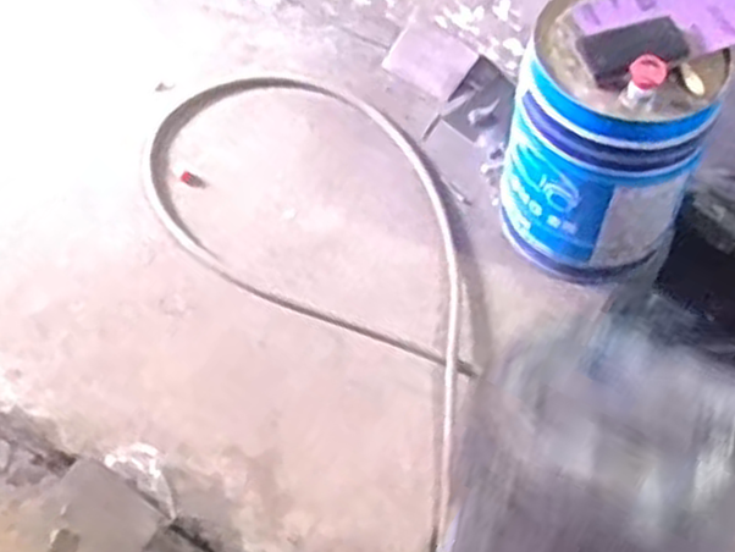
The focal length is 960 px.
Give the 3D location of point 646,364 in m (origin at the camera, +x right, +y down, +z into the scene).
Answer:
(0.064, 0.020, 0.216)

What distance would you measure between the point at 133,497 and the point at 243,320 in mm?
304

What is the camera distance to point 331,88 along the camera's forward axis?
173.5cm

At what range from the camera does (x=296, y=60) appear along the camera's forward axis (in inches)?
70.63

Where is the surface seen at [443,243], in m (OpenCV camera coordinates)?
(0.122, -0.050, 1.518)

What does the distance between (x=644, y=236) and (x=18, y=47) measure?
122.5 cm

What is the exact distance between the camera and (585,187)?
51.10 inches

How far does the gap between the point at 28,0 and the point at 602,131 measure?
1.283 meters

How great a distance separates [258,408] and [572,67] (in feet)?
2.032

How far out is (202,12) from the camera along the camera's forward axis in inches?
74.82

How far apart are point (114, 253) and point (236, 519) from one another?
0.492 metres

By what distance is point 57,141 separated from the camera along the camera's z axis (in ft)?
5.516

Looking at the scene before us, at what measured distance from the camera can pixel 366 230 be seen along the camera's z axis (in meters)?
1.536

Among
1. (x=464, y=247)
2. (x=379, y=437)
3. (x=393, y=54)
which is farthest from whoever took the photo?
(x=393, y=54)

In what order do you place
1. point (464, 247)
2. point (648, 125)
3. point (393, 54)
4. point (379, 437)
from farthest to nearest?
point (393, 54)
point (464, 247)
point (379, 437)
point (648, 125)

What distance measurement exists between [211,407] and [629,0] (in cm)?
79.8

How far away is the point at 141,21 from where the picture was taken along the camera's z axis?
188.3 cm

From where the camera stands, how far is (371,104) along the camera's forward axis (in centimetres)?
171.4

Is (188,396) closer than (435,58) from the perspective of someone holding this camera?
Yes

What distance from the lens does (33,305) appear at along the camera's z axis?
146.8cm

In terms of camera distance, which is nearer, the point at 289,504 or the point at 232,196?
the point at 289,504

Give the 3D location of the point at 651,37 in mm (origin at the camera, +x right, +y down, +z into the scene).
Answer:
(368, -308, 1234)

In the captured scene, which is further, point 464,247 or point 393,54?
point 393,54
